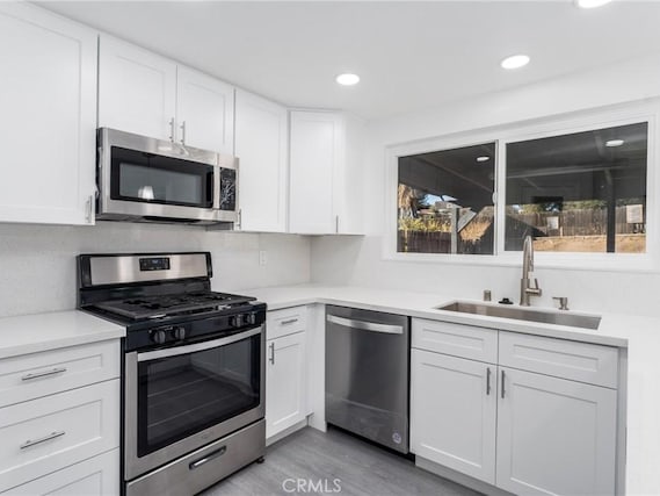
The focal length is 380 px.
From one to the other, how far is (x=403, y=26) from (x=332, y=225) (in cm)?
145

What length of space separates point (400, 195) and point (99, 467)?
2.54 metres

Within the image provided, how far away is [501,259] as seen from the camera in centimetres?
254

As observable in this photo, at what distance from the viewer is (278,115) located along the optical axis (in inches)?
107

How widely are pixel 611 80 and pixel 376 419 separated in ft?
7.79

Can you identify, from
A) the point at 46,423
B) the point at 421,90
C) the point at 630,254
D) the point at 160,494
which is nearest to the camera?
the point at 46,423

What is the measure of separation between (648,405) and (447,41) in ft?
5.70

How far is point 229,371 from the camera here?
6.63 feet

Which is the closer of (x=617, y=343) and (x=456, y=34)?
(x=617, y=343)

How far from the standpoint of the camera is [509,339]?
1838 mm

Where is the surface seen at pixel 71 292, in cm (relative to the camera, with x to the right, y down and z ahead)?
(-136, 23, 199)

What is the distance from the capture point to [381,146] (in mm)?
3096

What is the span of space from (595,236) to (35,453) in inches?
115

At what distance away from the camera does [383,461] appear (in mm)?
2234

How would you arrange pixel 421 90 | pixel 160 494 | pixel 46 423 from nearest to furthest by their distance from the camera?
1. pixel 46 423
2. pixel 160 494
3. pixel 421 90

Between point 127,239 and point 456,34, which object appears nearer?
point 456,34

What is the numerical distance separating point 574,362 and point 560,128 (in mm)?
1456

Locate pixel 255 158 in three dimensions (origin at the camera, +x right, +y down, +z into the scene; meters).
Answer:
(-0.50, -0.61, 2.56)

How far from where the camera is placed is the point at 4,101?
154 centimetres

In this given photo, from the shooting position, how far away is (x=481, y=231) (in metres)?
2.67

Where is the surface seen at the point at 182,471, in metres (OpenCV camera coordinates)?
(-0.70, 1.06, 1.79)

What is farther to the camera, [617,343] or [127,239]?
[127,239]

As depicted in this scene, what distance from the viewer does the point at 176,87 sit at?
6.90ft
